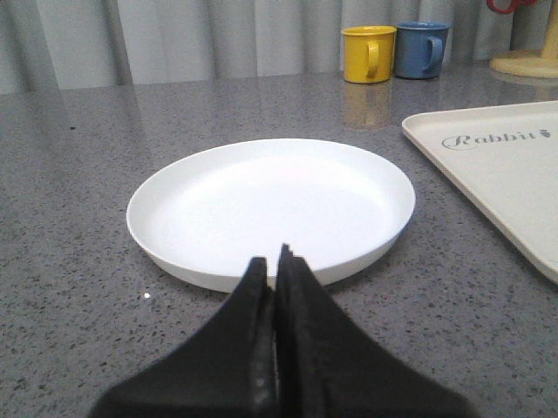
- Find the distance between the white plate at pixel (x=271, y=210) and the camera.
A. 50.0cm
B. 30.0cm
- B
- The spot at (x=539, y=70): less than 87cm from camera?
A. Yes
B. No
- A
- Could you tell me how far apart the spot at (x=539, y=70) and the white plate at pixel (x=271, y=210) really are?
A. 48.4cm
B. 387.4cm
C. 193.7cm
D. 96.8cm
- A
